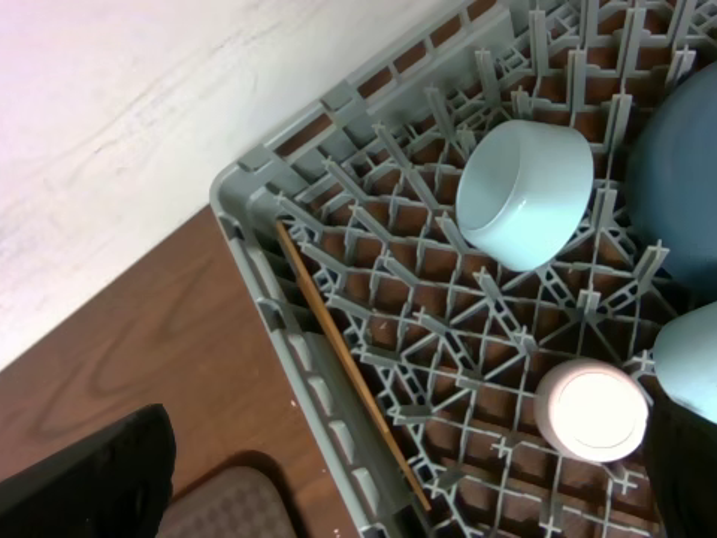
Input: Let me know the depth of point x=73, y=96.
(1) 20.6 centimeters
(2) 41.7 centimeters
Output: (2) 41.7 centimeters
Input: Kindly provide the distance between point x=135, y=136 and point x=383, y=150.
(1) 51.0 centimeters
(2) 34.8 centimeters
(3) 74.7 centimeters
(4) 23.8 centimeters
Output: (4) 23.8 centimeters
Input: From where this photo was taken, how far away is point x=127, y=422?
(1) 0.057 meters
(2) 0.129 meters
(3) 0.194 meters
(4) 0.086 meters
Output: (4) 0.086 meters
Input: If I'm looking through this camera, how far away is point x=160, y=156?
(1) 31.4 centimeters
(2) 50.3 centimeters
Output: (2) 50.3 centimeters
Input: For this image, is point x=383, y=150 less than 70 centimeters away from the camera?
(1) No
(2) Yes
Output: (2) Yes
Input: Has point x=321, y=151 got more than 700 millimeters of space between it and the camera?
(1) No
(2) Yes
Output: (1) No
